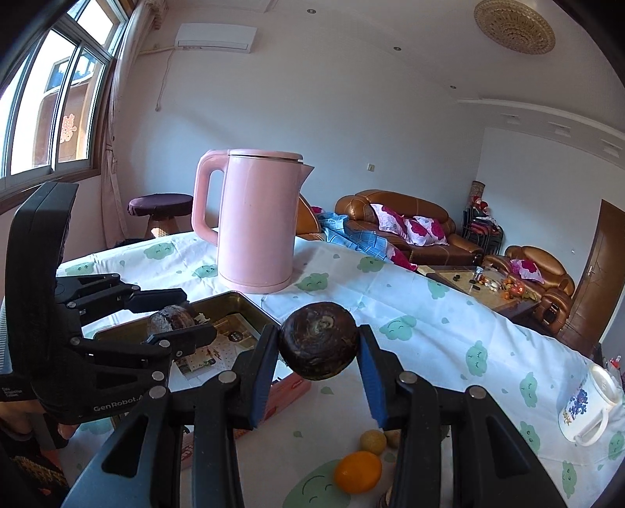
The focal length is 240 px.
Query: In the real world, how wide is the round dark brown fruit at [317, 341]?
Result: About 1.4 in, judging by the image.
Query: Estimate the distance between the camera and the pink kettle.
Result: It's roughly 14.0 in from the lens.
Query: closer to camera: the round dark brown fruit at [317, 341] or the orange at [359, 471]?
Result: The round dark brown fruit, I think.
